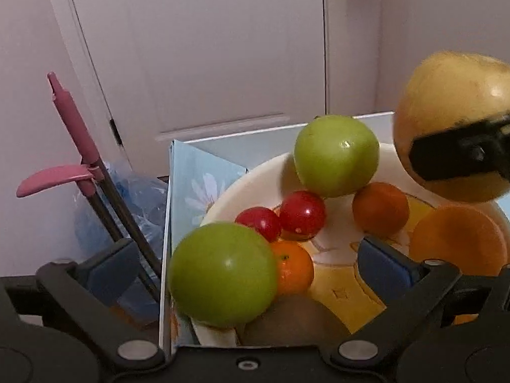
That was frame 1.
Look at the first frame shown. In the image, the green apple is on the right.
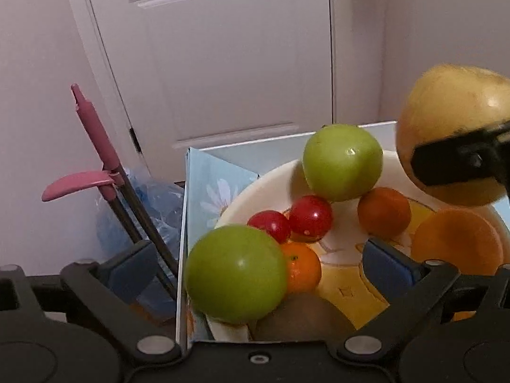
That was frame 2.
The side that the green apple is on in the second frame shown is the right.
